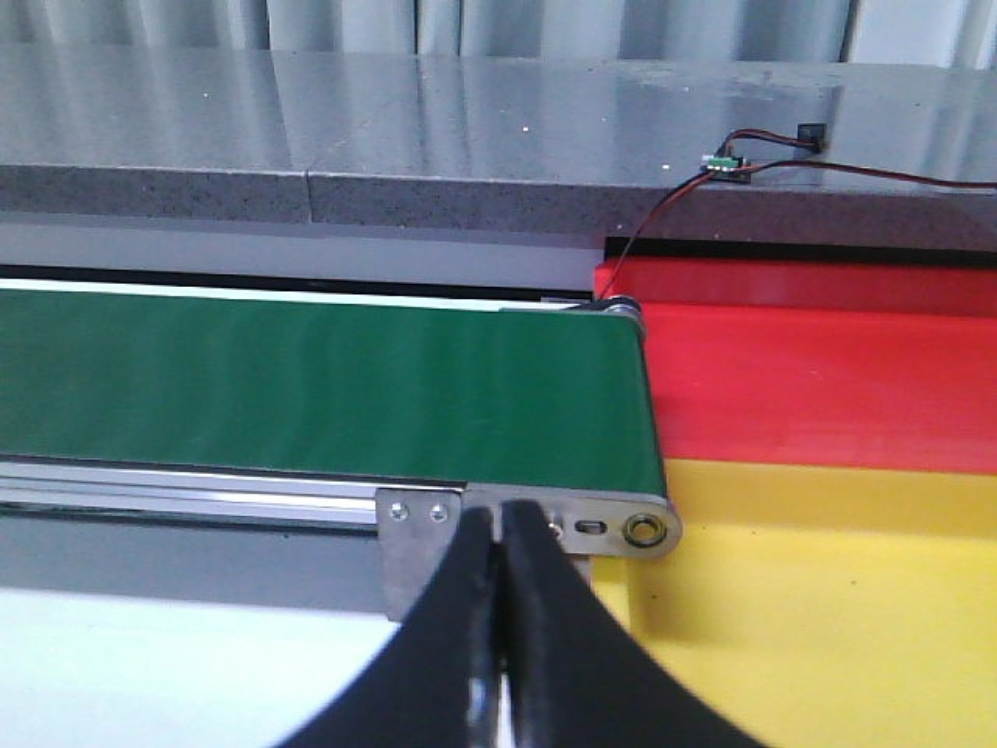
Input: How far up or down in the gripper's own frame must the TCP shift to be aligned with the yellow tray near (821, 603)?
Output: Move 14.1 cm down.
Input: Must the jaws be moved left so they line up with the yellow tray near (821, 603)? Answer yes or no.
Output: no
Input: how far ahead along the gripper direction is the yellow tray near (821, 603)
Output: Looks like 17.1 cm.
